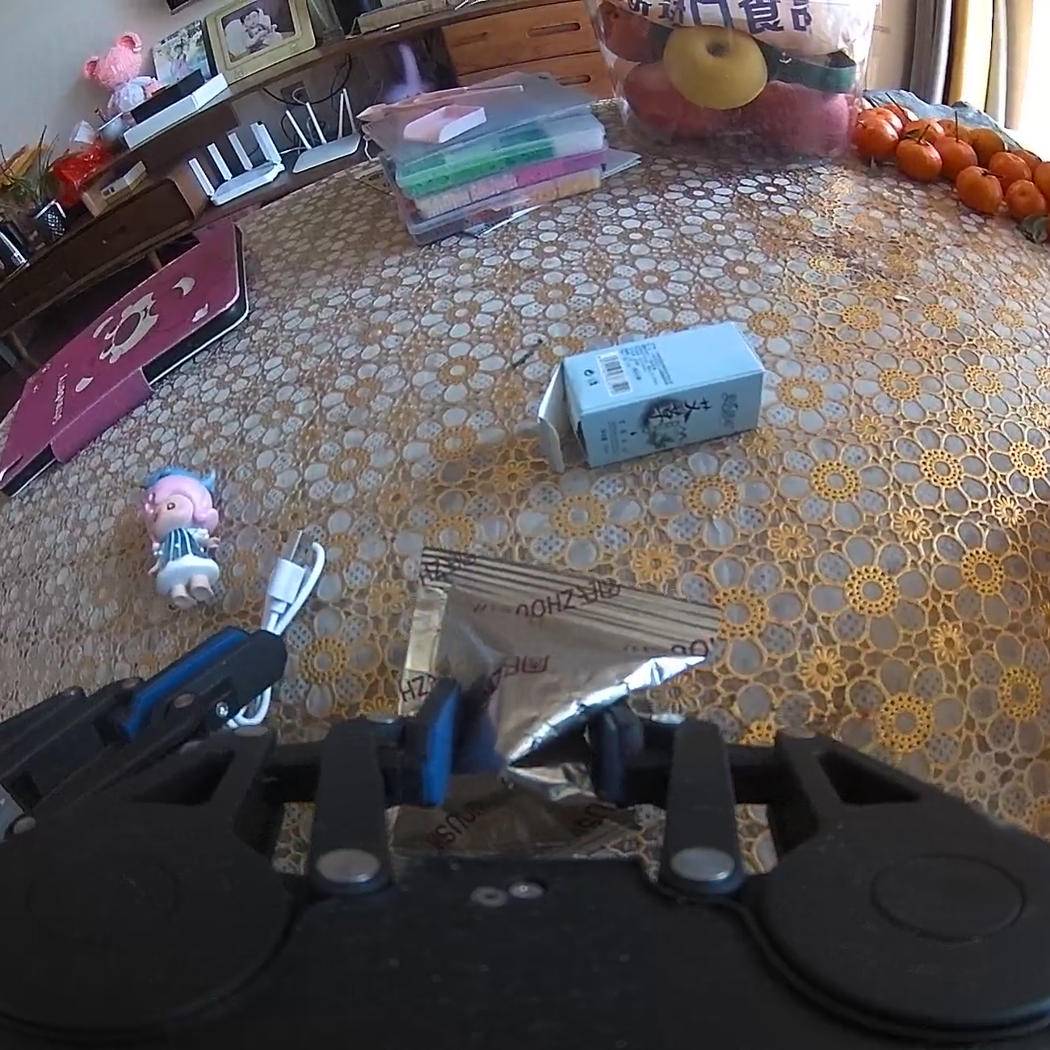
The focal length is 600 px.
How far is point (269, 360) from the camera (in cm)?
31.9
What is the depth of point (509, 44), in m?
1.037
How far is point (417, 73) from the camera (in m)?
1.151
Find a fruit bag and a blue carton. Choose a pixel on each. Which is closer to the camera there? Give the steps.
Fruit bag: at (753, 78), depth: about 27.4 cm
Blue carton: at (678, 388), depth: about 20.0 cm
Depths: 20.0 < 27.4
Answer: blue carton
